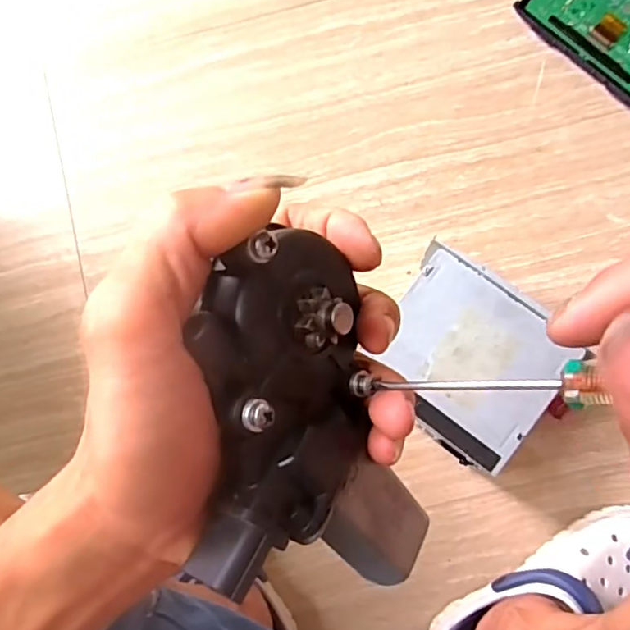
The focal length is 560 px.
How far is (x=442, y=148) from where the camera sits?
701mm

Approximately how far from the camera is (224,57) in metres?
0.73

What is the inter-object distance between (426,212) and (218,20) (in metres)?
0.37

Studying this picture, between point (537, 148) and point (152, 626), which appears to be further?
point (537, 148)

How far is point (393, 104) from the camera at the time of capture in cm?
71.1

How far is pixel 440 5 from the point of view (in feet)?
2.38

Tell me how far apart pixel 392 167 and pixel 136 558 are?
607 millimetres

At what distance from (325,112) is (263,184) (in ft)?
1.95

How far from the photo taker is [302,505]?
6.96 inches

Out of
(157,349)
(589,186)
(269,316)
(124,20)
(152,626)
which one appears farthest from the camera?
(124,20)

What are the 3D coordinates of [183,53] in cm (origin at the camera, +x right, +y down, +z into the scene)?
(-17.1, -33.4, 73.6)

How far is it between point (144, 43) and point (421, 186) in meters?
0.40

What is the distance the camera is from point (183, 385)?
152 mm

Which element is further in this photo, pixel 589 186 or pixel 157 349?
pixel 589 186

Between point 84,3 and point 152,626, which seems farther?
point 84,3

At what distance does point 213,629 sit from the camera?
342 mm

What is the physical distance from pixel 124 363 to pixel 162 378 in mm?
10

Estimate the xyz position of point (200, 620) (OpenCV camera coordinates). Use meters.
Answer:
(-0.072, 0.192, 0.339)

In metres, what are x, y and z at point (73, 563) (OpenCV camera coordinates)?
(-0.073, 0.075, 0.162)

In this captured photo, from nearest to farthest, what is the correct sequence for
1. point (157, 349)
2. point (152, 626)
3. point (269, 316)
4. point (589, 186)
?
1. point (157, 349)
2. point (269, 316)
3. point (152, 626)
4. point (589, 186)

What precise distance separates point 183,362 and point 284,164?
0.58 meters

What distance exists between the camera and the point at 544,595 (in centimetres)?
53.4

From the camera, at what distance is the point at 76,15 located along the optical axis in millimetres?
759
